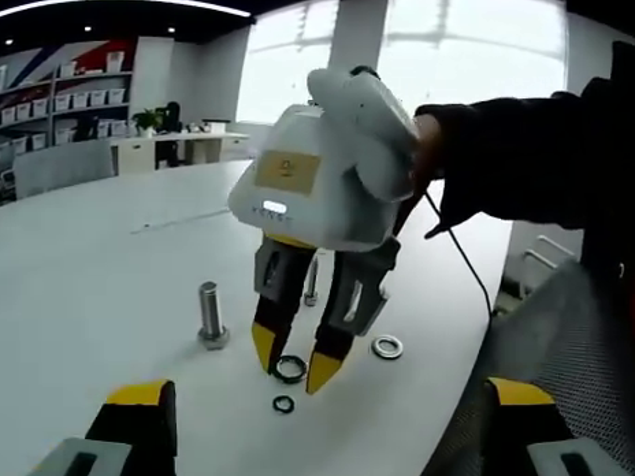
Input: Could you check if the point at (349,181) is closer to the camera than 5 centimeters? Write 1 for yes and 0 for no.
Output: 0
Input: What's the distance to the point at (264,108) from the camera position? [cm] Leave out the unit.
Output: 366.9
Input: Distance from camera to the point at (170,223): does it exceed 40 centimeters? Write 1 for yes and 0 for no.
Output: 1
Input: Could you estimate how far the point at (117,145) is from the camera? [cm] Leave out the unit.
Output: 203.2
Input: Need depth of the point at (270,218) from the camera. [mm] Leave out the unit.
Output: 112
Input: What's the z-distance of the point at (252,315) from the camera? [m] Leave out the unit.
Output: 0.324
